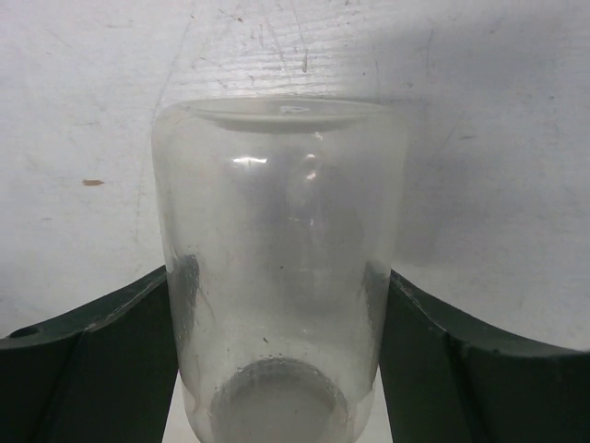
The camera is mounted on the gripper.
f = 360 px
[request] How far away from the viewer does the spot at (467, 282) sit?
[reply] approximately 17.0 cm
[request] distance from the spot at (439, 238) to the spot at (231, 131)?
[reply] approximately 10.5 cm
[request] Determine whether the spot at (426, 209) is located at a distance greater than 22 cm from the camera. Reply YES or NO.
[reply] NO
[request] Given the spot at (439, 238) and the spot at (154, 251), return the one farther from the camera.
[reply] the spot at (154, 251)
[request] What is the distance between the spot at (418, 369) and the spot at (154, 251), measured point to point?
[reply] approximately 15.7 cm
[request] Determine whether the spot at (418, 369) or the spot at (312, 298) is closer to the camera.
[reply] the spot at (418, 369)
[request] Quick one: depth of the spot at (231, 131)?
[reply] approximately 15.8 cm
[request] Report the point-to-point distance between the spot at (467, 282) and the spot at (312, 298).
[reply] approximately 7.4 cm
